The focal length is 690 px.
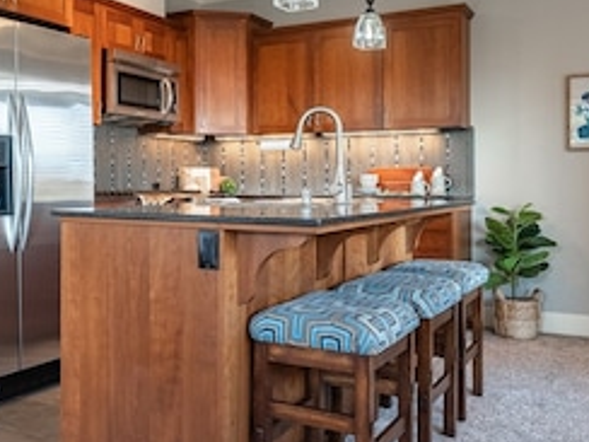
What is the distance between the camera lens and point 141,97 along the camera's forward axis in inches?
180

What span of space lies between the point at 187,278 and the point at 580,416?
2000mm

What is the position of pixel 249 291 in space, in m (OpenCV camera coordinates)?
(-0.14, 0.20, 2.08)

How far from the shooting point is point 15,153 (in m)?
3.17

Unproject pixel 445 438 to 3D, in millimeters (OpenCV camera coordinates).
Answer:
(578, 845, 2855)

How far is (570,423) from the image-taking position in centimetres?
306

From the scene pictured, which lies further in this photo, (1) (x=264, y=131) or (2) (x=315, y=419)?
(1) (x=264, y=131)

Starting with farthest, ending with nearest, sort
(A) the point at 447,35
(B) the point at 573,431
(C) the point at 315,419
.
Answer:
1. (A) the point at 447,35
2. (B) the point at 573,431
3. (C) the point at 315,419

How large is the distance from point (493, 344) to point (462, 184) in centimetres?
117

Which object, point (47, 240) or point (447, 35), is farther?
point (447, 35)

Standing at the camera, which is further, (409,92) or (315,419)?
(409,92)

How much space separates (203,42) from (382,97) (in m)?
1.41

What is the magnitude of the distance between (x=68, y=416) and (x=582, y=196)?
372 centimetres

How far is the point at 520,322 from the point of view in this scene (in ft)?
15.3

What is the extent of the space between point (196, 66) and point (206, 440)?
12.0ft

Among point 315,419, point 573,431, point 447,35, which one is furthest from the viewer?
point 447,35

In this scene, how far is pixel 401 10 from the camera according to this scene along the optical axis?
509cm

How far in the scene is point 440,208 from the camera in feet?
9.41

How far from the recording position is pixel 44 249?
133 inches

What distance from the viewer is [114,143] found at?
197 inches

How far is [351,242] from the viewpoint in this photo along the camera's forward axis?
2.98 m

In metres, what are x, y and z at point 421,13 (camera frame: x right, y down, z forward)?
(0.87, -1.47, 4.88)

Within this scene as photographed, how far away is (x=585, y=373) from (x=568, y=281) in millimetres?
1089
